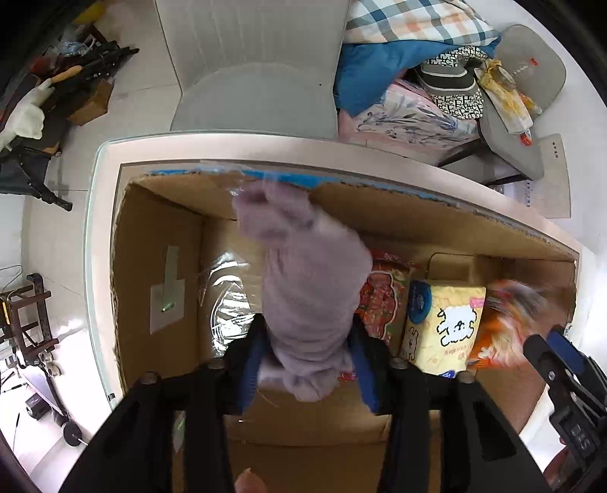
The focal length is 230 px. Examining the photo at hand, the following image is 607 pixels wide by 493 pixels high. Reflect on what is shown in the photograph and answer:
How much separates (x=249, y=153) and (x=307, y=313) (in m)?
0.143

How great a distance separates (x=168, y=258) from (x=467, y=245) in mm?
210

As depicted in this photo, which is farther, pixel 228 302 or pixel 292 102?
pixel 292 102

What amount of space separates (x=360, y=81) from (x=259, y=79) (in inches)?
10.16

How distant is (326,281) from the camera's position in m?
0.085

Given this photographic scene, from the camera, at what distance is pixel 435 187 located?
0.185 m

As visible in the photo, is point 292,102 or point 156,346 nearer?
point 156,346

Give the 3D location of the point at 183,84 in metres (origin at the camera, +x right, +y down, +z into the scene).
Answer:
(-0.294, -0.418, 0.387)

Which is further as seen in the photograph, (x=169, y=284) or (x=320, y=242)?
(x=169, y=284)

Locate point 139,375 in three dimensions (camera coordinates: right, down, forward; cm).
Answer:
(-9.1, 6.5, 9.2)

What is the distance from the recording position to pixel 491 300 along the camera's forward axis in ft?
0.499

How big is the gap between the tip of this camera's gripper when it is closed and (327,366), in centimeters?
3.5

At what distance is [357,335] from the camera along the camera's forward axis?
0.098m

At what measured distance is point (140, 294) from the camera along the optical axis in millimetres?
95

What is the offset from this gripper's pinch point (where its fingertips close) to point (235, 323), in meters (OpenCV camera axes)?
(-0.056, 0.018, 0.046)

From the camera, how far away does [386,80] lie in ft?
1.437

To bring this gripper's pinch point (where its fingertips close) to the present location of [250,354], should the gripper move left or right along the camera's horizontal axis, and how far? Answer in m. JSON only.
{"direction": "left", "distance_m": 0.021}

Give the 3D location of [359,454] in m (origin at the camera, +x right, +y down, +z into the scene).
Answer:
(0.060, 0.214, 0.181)

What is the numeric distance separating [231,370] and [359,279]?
2.33 inches

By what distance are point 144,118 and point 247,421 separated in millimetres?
1239

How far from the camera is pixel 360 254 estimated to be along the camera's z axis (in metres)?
0.087

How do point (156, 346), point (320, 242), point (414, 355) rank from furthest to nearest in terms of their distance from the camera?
point (414, 355), point (156, 346), point (320, 242)

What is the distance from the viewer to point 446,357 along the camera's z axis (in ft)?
0.479

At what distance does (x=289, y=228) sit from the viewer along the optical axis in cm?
8.2

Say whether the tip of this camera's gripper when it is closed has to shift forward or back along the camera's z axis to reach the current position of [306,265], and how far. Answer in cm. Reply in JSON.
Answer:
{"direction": "back", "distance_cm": 4.7}

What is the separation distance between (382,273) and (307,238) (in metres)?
0.093

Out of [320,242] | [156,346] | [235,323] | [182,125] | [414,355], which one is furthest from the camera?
[182,125]
